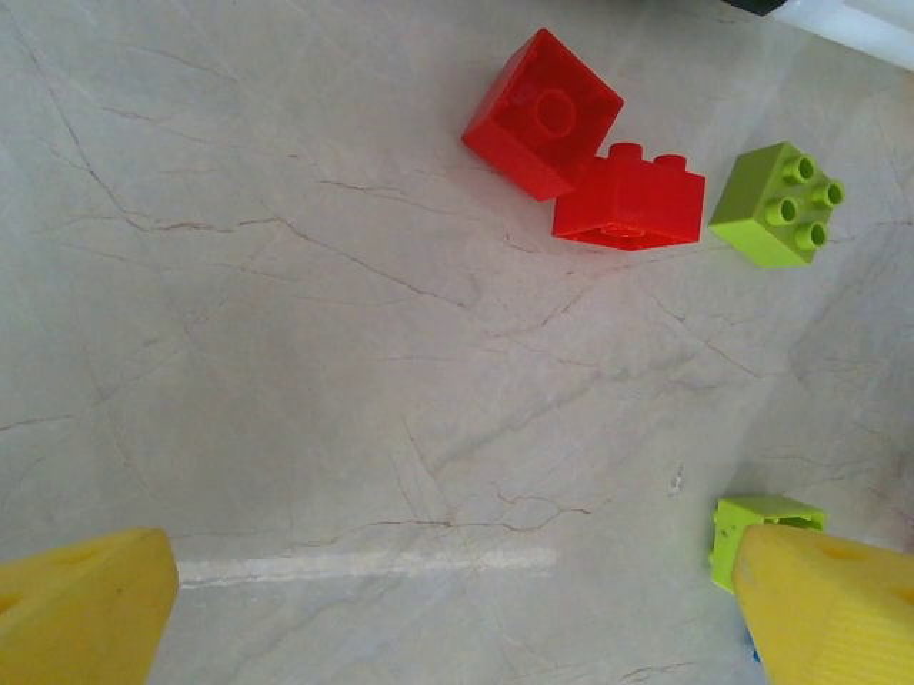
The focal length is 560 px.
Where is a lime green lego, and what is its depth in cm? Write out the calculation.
Location: (776, 206)
Edge pixels: (755, 263), (801, 153)
Apparent size = √((801 - 755)² + (263 - 153)²) = 119 px
Real size ≈ 4.0 cm
Distance from the camera = focal length · real size / apparent size = 560 · 4.0 / 119 = 18.8 cm
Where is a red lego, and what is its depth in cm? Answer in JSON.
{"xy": [540, 124], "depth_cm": 15.1}
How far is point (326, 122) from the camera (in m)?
0.153
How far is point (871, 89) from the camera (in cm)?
22.7
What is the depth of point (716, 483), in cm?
21.1
